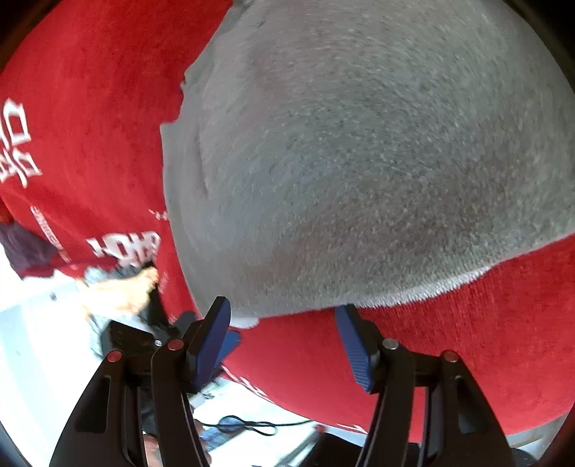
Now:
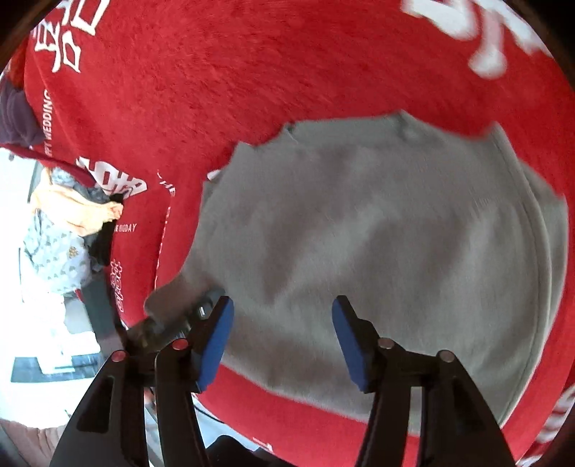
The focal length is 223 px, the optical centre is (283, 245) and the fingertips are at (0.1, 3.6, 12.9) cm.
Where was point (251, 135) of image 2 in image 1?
[168, 113]
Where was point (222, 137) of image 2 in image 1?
[154, 133]
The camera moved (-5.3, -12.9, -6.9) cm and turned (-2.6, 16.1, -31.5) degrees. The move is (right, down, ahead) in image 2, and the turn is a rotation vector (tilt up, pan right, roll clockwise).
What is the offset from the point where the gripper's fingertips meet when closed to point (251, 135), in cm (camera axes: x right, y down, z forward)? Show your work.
Same point in image 1: (168, 113)
Lens distortion: too large to triangulate
Depth by eye ≈ 27.0 cm
Right of the camera ≈ -4.4 cm
Down from the camera ≈ -14.7 cm
From the fingertips = (right, down, depth) - fingertips = (-4.4, -14.7, 27.0) - (0.1, 3.6, 12.9) = (-4.5, -18.3, 14.1) cm
Would the fingertips close on that exact spot? no
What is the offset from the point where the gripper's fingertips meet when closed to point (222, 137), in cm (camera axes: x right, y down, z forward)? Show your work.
Same point in image 1: (154, 133)
Lens distortion: too large to triangulate
Depth by eye ≈ 28.1 cm
Right of the camera ≈ -8.6 cm
Down from the camera ≈ -15.2 cm
From the fingertips = (right, down, depth) - fingertips = (-8.6, -15.2, 28.1) - (0.1, 3.6, 12.9) = (-8.7, -18.8, 15.2) cm
Would the fingertips close on that exact spot? no
